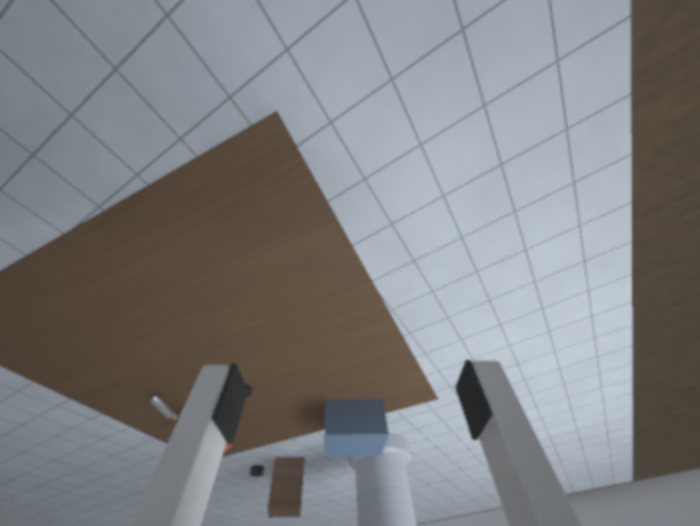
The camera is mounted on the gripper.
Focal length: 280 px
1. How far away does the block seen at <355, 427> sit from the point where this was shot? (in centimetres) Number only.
30.4
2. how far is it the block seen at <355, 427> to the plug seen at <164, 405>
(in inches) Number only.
8.2
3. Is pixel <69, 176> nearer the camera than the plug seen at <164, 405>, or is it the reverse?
pixel <69, 176>
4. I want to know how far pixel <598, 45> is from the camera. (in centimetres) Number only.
14.0
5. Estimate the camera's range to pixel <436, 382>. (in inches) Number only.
12.5
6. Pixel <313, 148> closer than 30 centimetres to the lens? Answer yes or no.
yes
